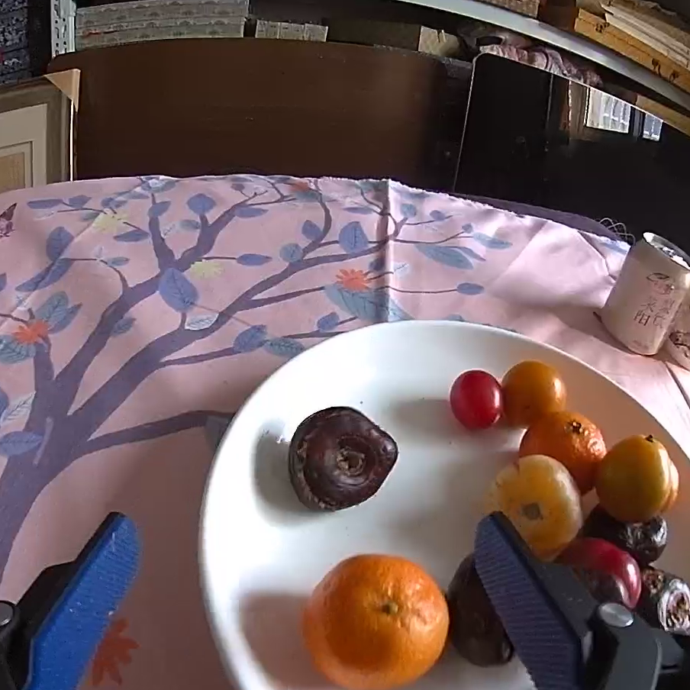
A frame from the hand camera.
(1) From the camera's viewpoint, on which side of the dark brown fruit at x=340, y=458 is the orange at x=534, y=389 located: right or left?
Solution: right
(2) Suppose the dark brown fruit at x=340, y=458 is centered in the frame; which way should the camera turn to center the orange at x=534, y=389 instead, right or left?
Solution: right
